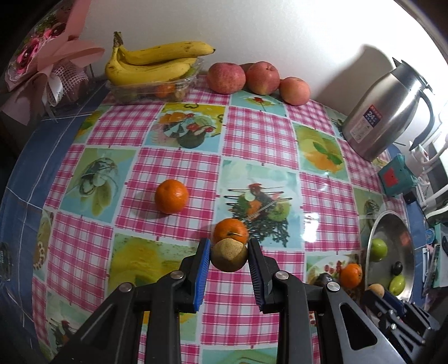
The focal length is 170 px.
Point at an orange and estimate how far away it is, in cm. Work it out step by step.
Location: (171, 193)
Endpoints: (167, 214), (175, 180)
Size in the image = sqrt((175 - 167)**2 + (214 - 180)**2) = 35 px
Real size ~ 3.9 cm
Distance from the camera = focal length * real size / size in the image = 170 * 3.9 / 35 = 18.9 cm
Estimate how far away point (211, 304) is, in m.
0.166
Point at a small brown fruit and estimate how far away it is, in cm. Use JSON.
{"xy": [229, 253], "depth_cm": 11.2}
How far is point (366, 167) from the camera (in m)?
0.299
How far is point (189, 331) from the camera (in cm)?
14.7
